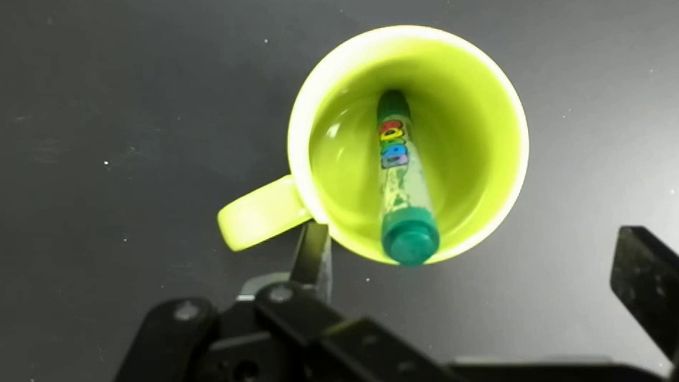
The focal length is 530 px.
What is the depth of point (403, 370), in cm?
8.5
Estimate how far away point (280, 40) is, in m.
0.281
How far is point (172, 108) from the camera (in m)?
0.273
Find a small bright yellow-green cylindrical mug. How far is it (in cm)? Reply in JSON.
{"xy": [413, 59], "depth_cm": 20.7}
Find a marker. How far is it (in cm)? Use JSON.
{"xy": [406, 211], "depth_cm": 17.2}
